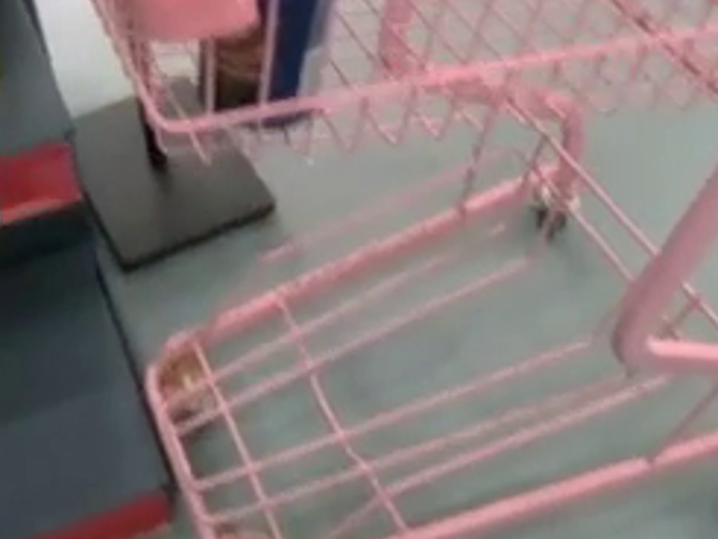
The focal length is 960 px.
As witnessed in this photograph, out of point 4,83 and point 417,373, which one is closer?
point 4,83

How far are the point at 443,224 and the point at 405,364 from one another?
8.03 inches

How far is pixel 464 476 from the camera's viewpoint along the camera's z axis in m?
1.061

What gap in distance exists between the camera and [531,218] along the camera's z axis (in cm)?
129.9

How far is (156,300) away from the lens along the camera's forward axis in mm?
1204

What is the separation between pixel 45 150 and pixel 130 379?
0.407 meters

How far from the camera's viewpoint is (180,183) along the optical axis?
127.0 centimetres

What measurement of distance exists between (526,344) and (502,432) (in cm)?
12.9

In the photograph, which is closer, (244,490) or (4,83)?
(4,83)

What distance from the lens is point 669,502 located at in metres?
1.099

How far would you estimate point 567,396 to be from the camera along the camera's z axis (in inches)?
44.14

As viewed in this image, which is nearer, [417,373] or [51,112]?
[51,112]

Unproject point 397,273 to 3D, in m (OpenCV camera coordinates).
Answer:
(0.044, 0.005, 1.229)

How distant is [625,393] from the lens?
1.100 m

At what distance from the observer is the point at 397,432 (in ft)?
3.585

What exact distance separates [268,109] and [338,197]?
911mm

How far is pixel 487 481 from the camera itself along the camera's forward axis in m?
1.061

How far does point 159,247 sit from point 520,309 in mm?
459

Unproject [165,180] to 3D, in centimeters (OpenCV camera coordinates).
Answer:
(-26.4, -12.0, 127.3)

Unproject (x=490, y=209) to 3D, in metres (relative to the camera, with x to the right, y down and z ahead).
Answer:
(0.169, -0.080, 1.287)

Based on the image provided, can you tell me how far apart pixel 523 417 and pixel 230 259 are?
419 millimetres
